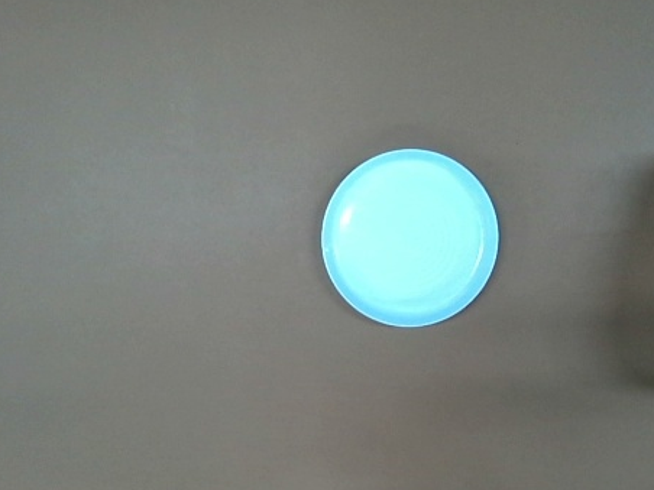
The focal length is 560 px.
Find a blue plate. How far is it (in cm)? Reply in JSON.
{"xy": [410, 229], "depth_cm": 60.0}
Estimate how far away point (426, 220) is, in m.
0.598
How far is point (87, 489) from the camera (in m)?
0.663
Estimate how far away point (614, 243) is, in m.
0.602
